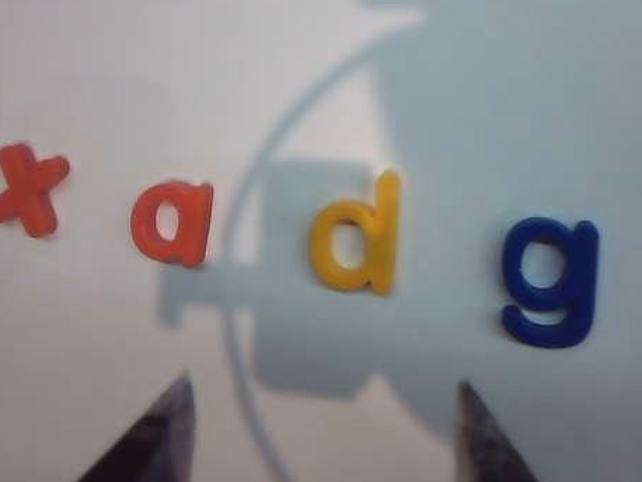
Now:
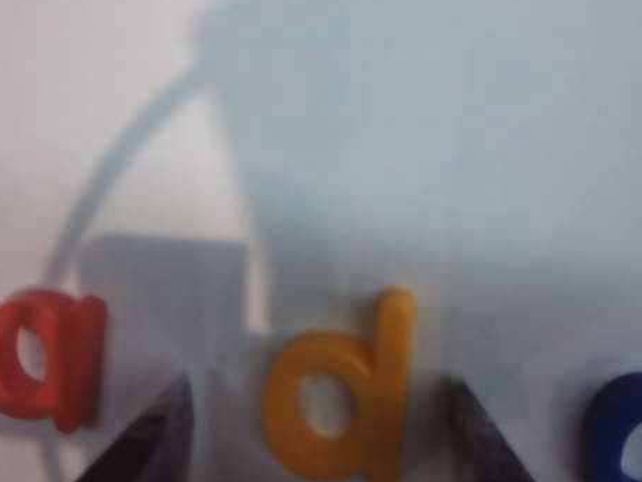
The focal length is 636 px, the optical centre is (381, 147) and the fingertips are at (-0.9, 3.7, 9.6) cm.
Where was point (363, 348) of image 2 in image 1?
[370, 207]
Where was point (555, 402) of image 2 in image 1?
[484, 239]
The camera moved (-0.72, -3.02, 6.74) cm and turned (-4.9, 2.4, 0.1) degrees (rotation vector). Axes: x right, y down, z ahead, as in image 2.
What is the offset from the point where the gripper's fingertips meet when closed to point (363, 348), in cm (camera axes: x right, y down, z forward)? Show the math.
Same point in image 1: (370, 207)
Lens distortion: small
With the camera's turn undone = (370, 207) rotated by (4.9, -2.4, -0.1) degrees = (343, 153)
Disparity in y = 153 - 348 = -195 px
Pixels from centre = 153 - 147 = 6 px
Depth = (focal length * move down - pixels from centre * move ahead) / disparity = (636 * (-3.02) - 6 * 6.74) / (-195) = (-1920.72 - 40.44) / (-195) = -1961.16 / (-195) = 10.1 cm
Right of the camera = (x - centre x) * depth / focal length = (363 - 381) * 10.1 / 636 = -0.3 cm
Down from the camera = (y - centre y) * depth / focal length = (348 - 147) * 10.1 / 636 = 3.2 cm
From the fingertips = (right, down, depth) - fingertips = (-0.3, 3.2, 10.1) - (-0.9, 3.7, 9.6) = (0.6, -0.5, 0.5) cm
Between the fingers? maybe
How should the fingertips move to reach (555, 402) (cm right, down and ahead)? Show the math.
Same point in image 1: (484, 239)
Lens distortion: small
With the camera's turn undone = (484, 239) rotated by (4.9, -2.4, -0.1) degrees = (456, 183)
Disparity in y = 183 - 402 = -219 px
Pixels from centre = 183 - 147 = 36 px
Depth = (focal length * move down - pixels from centre * move ahead) / disparity = (636 * (-3.02) - 36 * 6.74) / (-219) = (-1920.72 - 242.64) / (-219) = -2163.36 / (-219) = 9.9 cm
Right of the camera = (x - centre x) * depth / focal length = (555 - 381) * 9.9 / 636 = 2.7 cm
Down from the camera = (y - centre y) * depth / focal length = (402 - 147) * 9.9 / 636 = 4.0 cm
From the fingertips = (right, down, depth) - fingertips = (2.7, 4.0, 9.9) - (-0.9, 3.7, 9.6) = (3.6, 0.3, 0.3) cm
Between the fingers? maybe
